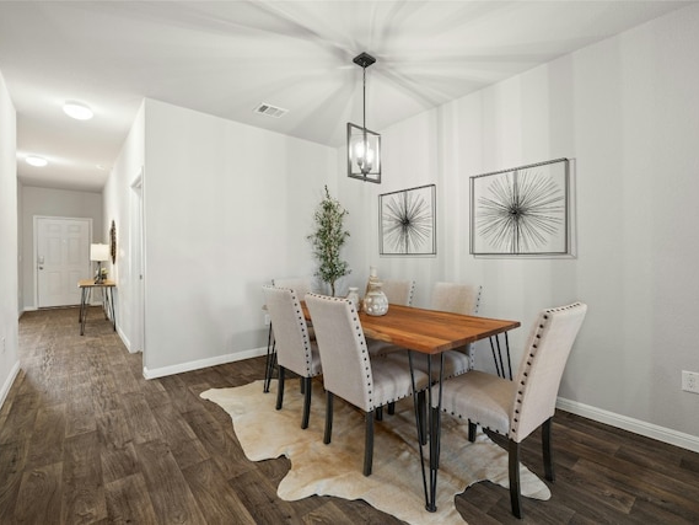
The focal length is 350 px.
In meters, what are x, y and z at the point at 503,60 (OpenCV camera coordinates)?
(1.16, -1.52, 2.61)

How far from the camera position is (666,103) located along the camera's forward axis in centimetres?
209

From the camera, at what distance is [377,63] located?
2.69 meters

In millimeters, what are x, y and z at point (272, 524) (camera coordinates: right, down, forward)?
(-332, 1128, 1522)

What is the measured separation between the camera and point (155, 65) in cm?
277

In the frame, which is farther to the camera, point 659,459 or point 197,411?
point 197,411

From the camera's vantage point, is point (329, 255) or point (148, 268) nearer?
point (148, 268)

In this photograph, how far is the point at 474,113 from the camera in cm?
312

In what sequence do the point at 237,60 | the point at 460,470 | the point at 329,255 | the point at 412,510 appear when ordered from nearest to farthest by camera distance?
the point at 412,510
the point at 460,470
the point at 237,60
the point at 329,255

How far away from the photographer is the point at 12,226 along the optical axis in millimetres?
3608

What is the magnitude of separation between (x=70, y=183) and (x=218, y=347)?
5875 millimetres

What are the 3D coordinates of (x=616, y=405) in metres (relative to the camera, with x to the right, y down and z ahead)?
(1.80, 0.96, 2.31)

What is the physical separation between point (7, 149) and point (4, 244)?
87 cm

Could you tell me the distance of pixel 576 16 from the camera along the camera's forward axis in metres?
2.13

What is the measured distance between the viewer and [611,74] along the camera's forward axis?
7.60ft

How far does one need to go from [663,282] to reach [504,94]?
1.84m

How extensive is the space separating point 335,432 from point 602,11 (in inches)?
121

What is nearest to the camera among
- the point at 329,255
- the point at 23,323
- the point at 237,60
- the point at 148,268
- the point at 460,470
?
the point at 460,470

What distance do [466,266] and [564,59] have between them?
1734mm

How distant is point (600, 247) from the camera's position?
2.37m

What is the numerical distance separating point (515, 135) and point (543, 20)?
83cm

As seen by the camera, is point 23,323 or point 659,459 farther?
point 23,323

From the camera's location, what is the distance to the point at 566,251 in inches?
99.3
